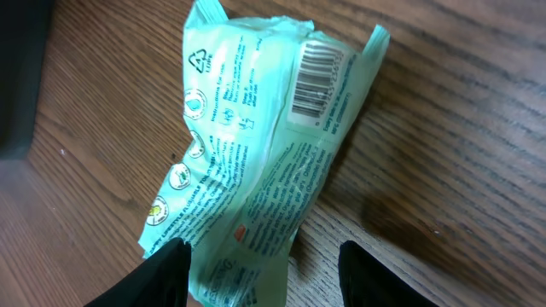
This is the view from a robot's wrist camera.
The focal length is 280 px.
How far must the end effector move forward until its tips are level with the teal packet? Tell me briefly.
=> 2.8 centimeters from the fingertips.
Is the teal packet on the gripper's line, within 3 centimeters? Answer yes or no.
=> no
